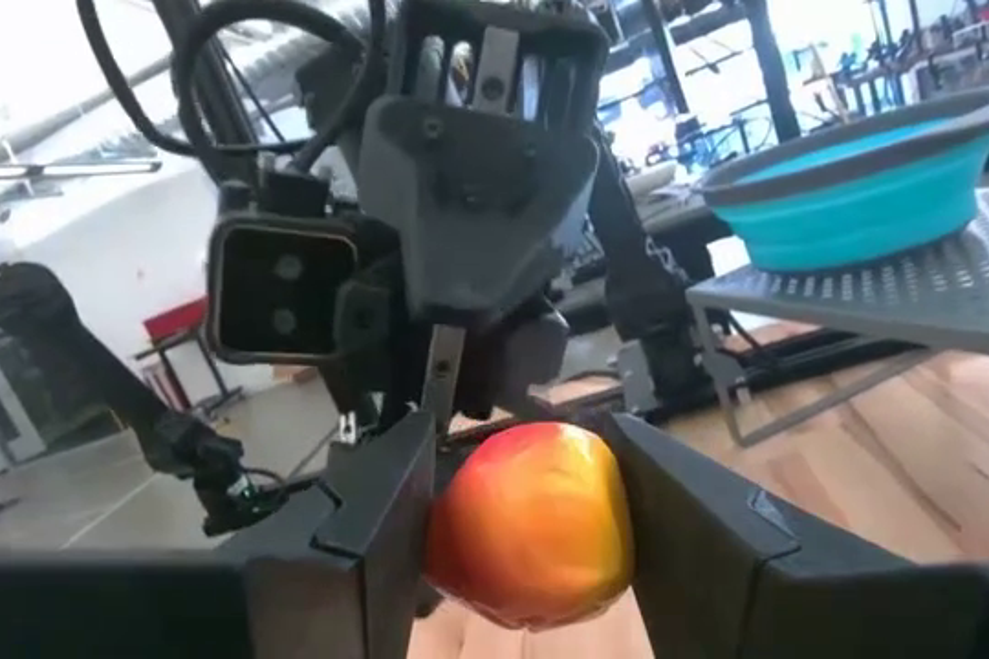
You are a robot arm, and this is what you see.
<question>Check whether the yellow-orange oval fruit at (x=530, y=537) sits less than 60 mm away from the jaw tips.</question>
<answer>Yes</answer>
